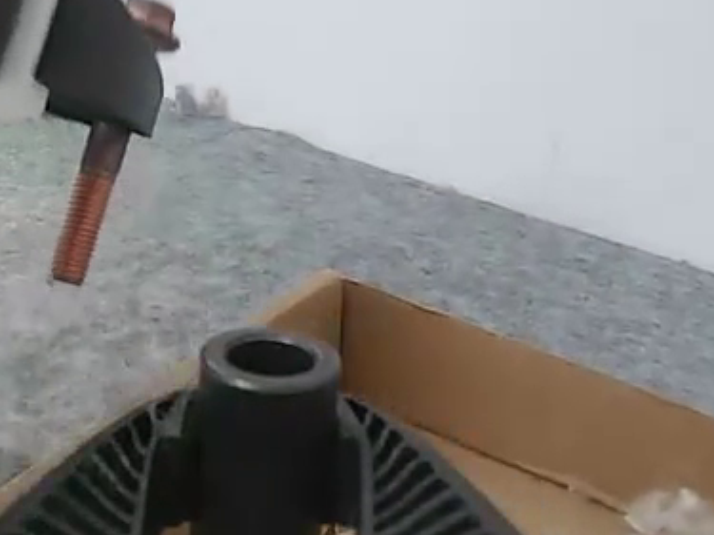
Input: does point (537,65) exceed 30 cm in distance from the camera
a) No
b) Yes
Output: b
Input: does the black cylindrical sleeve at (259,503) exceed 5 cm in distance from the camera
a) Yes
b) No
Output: a
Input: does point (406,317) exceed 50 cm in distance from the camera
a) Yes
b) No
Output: b
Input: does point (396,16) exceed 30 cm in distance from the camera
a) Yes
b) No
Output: a
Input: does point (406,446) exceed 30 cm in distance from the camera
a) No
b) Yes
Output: a
